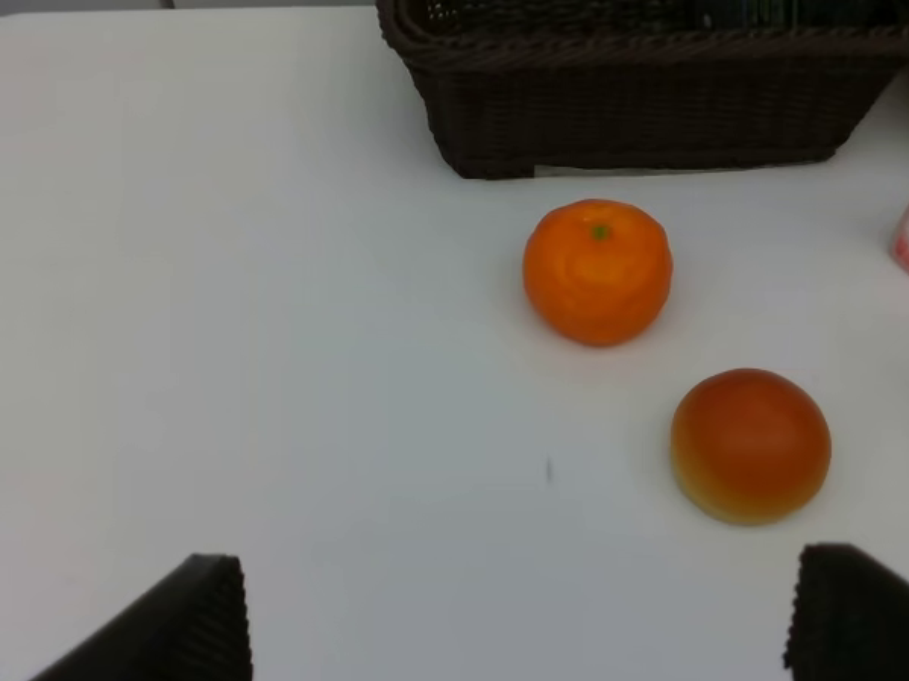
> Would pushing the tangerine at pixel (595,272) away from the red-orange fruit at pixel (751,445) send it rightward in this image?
no
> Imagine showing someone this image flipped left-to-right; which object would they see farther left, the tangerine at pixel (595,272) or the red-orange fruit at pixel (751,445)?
the red-orange fruit
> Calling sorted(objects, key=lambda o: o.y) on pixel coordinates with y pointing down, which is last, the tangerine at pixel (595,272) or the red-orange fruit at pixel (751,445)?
the red-orange fruit
